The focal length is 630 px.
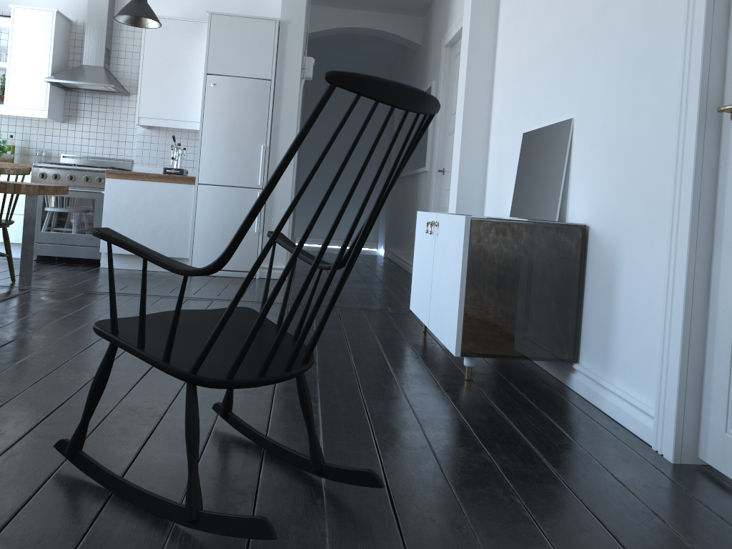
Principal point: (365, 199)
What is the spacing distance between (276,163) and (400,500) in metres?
4.42

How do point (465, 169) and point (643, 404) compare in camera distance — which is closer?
point (643, 404)

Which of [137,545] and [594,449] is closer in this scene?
[137,545]

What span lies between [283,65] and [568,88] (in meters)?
3.27

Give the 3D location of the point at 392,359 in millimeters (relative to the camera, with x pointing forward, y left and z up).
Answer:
(3071, -127, -783)

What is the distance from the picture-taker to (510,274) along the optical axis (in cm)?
773

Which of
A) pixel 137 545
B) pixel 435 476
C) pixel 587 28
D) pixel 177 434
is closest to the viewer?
pixel 137 545

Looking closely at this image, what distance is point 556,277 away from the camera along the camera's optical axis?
27.3 ft

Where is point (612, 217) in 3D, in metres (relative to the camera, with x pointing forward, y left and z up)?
(2.58, -1.01, -0.07)

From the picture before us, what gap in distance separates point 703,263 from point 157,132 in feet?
17.7

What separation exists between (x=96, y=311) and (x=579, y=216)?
275 centimetres

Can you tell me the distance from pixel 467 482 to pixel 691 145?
4.14 ft

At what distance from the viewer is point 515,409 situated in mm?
2432

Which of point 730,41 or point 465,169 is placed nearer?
point 730,41

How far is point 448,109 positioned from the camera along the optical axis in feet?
20.1

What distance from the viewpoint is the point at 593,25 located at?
2898 mm

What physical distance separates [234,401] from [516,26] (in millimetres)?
2926

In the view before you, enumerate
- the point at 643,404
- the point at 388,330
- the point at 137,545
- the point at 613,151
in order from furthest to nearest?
the point at 388,330, the point at 613,151, the point at 643,404, the point at 137,545

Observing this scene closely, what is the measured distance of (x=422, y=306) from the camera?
3514mm

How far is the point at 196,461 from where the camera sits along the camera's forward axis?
1.41 metres

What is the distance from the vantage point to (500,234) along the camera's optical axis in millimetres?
7621

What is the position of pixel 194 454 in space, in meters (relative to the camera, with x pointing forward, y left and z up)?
(1.41, 0.38, -0.57)

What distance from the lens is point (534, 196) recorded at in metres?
3.37
